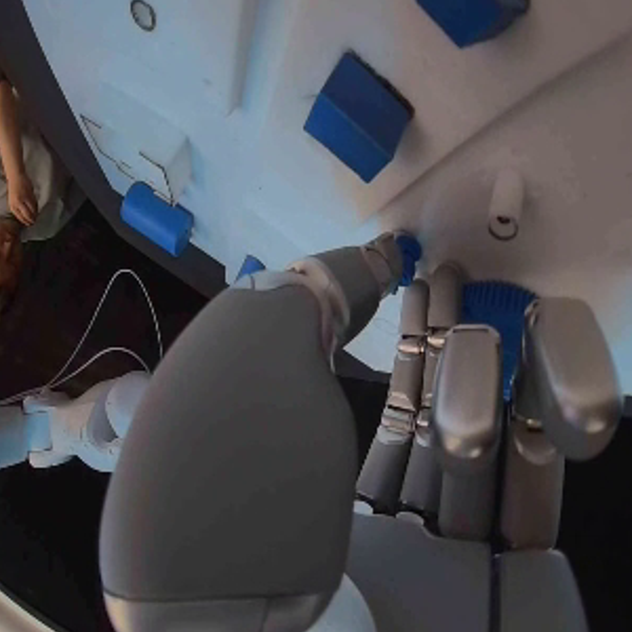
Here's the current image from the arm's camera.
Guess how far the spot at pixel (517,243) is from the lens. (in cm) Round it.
Roughly 9 cm

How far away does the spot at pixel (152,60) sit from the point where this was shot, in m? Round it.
Roughly 0.09 m

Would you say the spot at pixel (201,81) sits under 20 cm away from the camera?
Yep

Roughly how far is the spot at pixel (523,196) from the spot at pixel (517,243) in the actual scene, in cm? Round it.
Roughly 2 cm

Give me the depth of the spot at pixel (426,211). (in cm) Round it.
Roughly 10 cm

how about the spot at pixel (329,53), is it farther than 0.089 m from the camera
Nope

